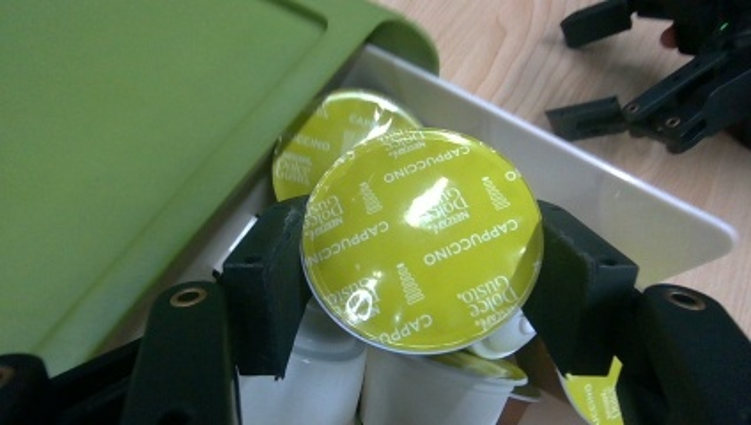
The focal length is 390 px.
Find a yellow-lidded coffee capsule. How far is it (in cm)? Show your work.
Pixel: (420, 248)
Edge pixels: (301, 241), (541, 241)
Size in pixels = 541 - 301 = 240 px
Actual size ≈ 4.8 cm
Depth = focal length * actual size / size in pixels = 390 * 4.8 / 240 = 7.8 cm
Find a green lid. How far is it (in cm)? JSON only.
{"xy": [154, 92], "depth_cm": 9.5}
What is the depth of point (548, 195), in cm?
12.6
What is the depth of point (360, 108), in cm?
12.2
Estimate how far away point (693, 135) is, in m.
0.19
